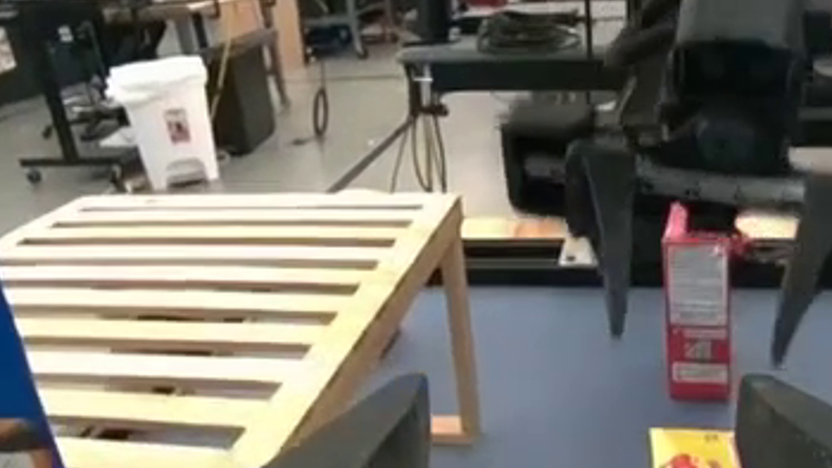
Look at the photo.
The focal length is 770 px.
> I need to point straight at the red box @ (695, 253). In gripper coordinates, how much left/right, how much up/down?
103 mm right and 99 mm down
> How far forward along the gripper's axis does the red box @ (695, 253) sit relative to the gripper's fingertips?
368 mm
